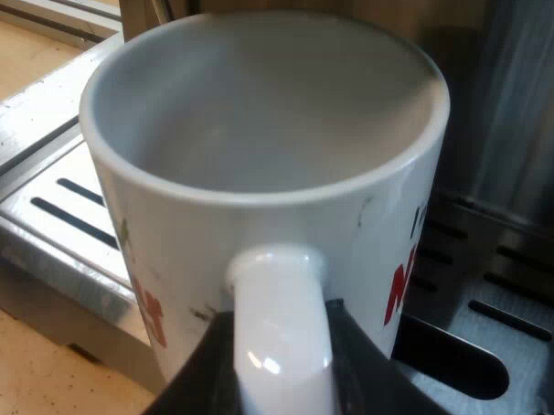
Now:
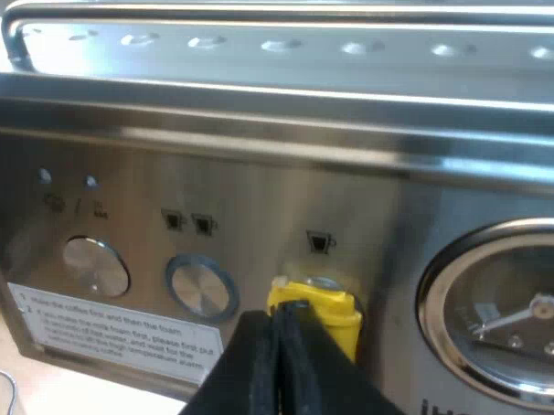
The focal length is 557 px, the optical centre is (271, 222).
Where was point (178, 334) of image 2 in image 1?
out of view
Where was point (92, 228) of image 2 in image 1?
out of view
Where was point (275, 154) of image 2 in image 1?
out of view
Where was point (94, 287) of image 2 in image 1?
out of view
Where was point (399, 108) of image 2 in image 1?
out of view
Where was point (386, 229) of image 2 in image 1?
out of view
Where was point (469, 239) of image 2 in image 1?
out of view
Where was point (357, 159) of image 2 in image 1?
out of view
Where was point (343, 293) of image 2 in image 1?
out of view
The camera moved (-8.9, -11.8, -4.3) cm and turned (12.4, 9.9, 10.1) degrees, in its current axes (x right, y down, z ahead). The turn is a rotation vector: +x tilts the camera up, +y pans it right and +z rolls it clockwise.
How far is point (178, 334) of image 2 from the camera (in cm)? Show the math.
Match in image 1: out of view, so can't triangulate
Estimated depth ≈ 14.8 cm
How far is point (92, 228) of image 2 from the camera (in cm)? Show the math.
Match in image 1: out of view, so can't triangulate
Estimated depth ≈ 13.3 cm
